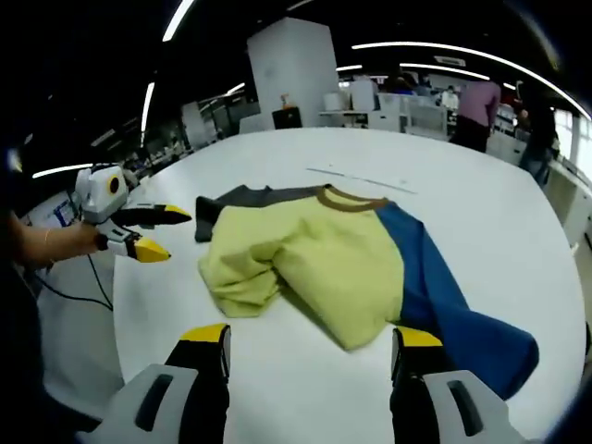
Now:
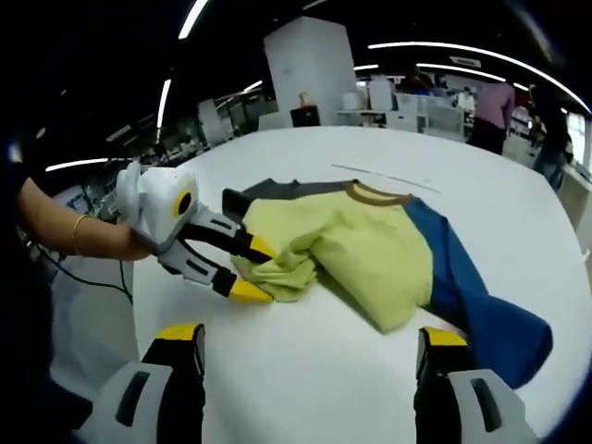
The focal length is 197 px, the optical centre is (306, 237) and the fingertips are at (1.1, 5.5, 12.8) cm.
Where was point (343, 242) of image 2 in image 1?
[306, 254]
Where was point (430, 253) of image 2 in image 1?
[402, 263]
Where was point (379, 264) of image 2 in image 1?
[343, 277]
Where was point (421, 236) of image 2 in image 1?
[393, 243]
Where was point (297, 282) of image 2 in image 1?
[257, 298]
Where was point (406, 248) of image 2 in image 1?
[375, 258]
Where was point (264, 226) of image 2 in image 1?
[230, 235]
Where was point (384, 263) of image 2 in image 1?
[349, 276]
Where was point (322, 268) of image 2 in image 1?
[284, 282]
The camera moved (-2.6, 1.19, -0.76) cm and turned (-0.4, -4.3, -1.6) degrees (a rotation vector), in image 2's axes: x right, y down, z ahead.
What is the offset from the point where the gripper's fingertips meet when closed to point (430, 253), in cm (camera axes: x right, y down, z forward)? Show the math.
Match in image 1: (402, 263)
Lens distortion: large, but it has little effect on this depth
With the camera's turn undone = (402, 263) rotated by (0.4, 4.3, 1.6) degrees = (420, 266)
Disparity in y = 266 - 253 = 13 px
Pixels from centre = 266 - 237 = 29 px
Depth = (focal length * move down - pixels from centre * move ahead) / disparity = (197 * 1.19 - 29 * (-0.76)) / 13 = (234.43 - (-22.04)) / 13 = 256.47 / 13 = 19.7 cm
Right of the camera: about 14.5 cm
Down from the camera: about 1.9 cm
Offset = (right, down, depth) - fingertips = (14.5, 1.9, 19.7) - (1.1, 5.5, 12.8) = (13.4, -3.6, 6.9) cm
Would the fingertips close on that exact spot? no
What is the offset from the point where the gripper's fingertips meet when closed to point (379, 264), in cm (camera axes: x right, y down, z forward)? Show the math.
Match in image 1: (343, 277)
Lens distortion: too large to triangulate
Estimated depth: about 19.1 cm
Right of the camera: about 7.5 cm
Down from the camera: about 2.7 cm
Offset = (right, down, depth) - fingertips = (7.5, 2.7, 19.1) - (1.1, 5.5, 12.8) = (6.4, -2.8, 6.3) cm
Would the fingertips close on that exact spot? no
